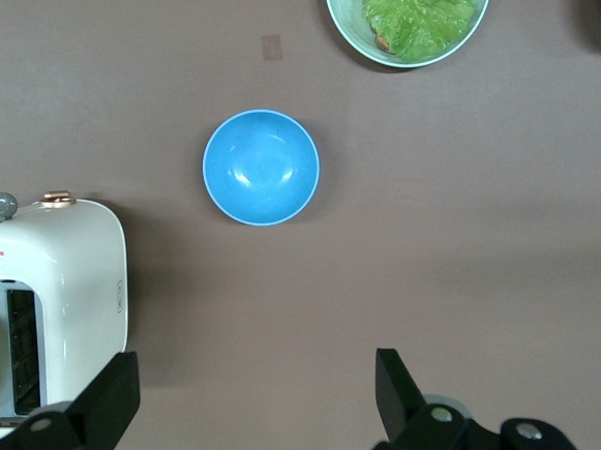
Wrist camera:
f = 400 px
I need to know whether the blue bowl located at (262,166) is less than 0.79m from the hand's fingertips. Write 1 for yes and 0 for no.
1
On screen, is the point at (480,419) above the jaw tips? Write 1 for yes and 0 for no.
0
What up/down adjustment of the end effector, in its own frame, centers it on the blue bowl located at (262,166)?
0.082m up
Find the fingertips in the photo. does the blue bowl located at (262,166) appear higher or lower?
higher
